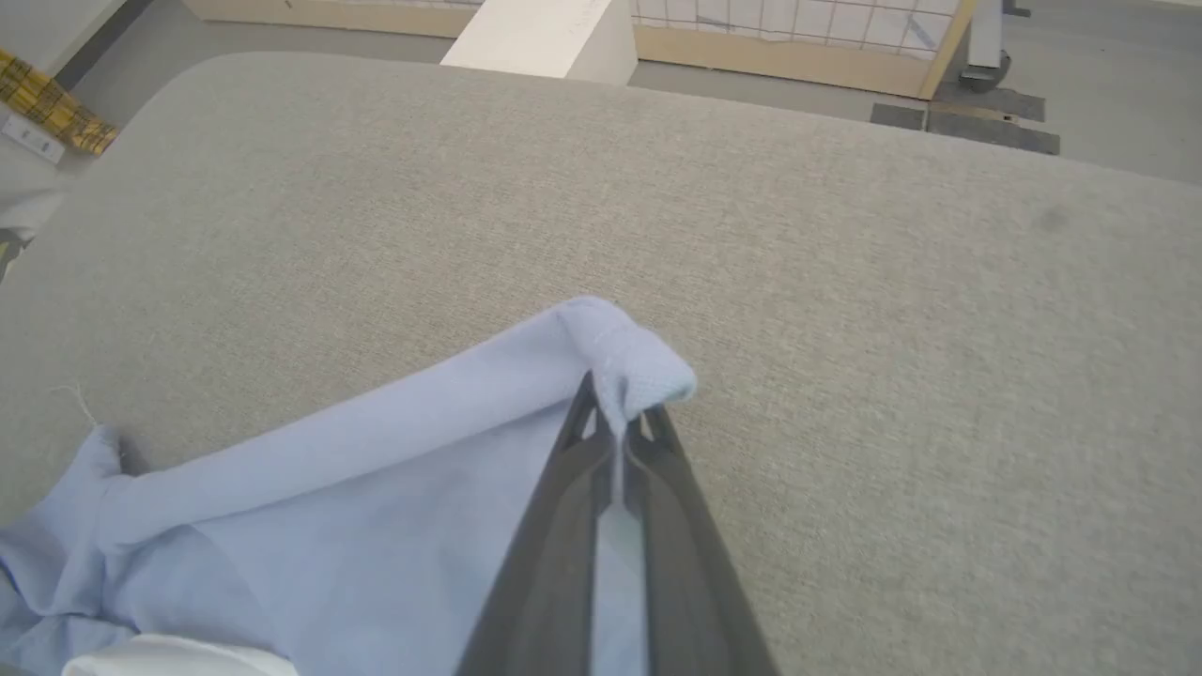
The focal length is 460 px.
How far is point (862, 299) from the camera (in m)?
0.209
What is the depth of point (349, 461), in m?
0.171
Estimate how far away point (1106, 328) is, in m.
0.187
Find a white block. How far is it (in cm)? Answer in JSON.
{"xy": [546, 38], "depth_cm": 67.6}
